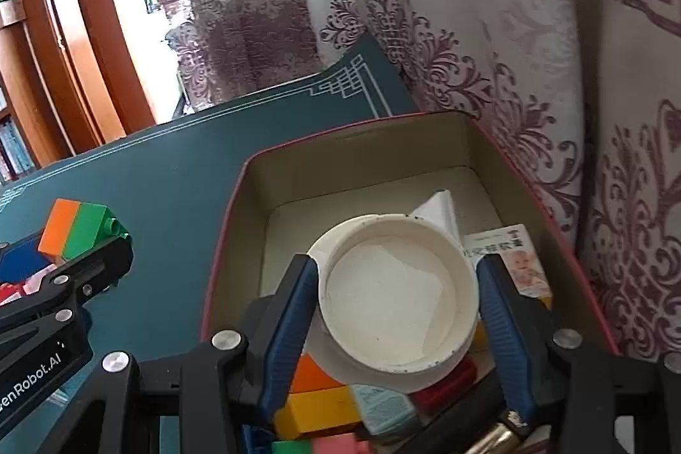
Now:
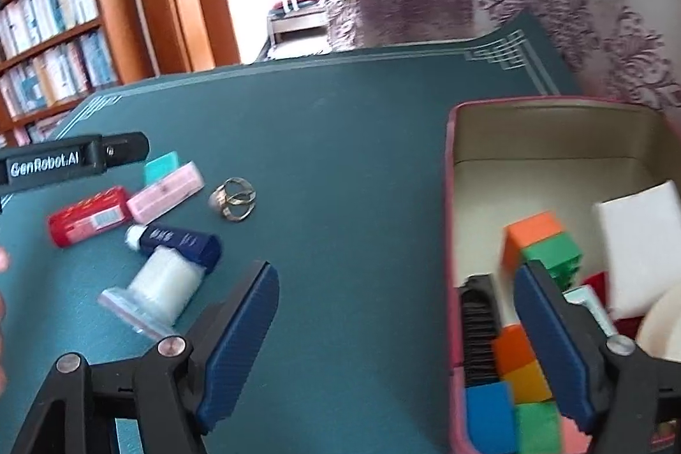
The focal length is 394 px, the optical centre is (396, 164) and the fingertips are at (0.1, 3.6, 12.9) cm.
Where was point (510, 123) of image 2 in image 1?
[314, 159]
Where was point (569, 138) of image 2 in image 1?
[382, 160]
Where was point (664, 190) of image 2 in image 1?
[435, 202]
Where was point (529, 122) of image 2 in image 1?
[331, 156]
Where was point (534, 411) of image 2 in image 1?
[288, 450]
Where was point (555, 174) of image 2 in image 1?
[373, 200]
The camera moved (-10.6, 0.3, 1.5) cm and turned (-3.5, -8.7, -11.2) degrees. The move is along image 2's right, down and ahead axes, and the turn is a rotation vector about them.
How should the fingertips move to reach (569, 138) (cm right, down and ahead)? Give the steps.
Same point in image 1: (382, 160)
Lens distortion: too large to triangulate
Depth by eye: about 30.4 cm
Right of the camera: about 14.4 cm
Down from the camera: about -2.2 cm
From the fingertips = (right, down, depth) - fingertips = (14.4, -2.2, 30.4) - (0.1, 3.6, 12.9) = (14.3, -5.8, 17.5) cm
Would the fingertips close on that exact spot? no
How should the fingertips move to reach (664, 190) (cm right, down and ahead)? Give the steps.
Same point in image 1: (435, 202)
Lens distortion: too large to triangulate
Depth by eye: about 18.8 cm
Right of the camera: about 15.4 cm
Down from the camera: about 1.5 cm
From the fingertips = (right, down, depth) - fingertips = (15.4, 1.5, 18.8) - (0.1, 3.6, 12.9) = (15.3, -2.1, 5.9) cm
Would the fingertips close on that exact spot? no
